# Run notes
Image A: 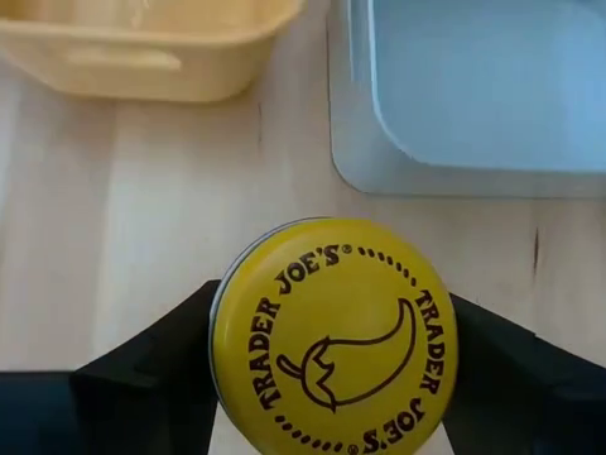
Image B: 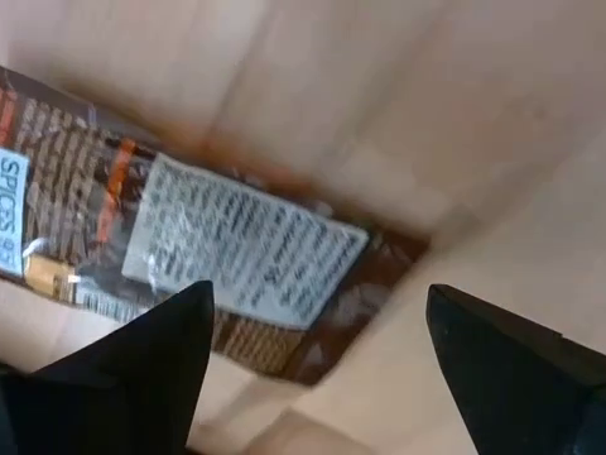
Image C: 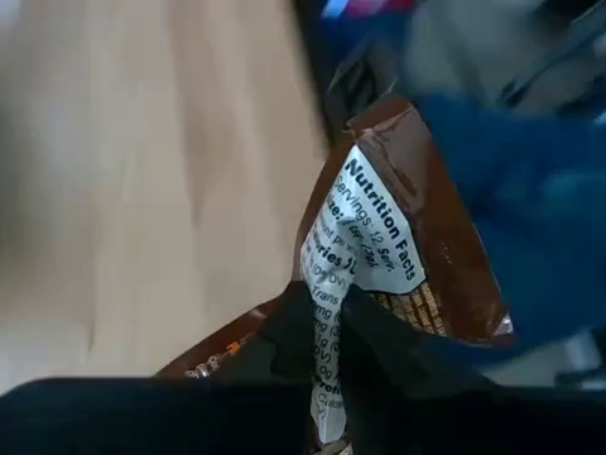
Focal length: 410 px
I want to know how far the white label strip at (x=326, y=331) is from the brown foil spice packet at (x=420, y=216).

Straight line: 1.4 in.

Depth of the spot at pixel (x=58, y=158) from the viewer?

Its depth is about 7.1 in.

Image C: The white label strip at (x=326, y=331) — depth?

Looks like 3.6 in.

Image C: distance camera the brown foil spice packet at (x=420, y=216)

3.9 in or so.

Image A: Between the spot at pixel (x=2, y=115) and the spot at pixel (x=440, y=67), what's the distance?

Looks like 9.5 in.

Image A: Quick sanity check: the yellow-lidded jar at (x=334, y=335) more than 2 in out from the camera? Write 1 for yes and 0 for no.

1

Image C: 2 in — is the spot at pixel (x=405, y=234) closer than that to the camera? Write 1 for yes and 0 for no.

0

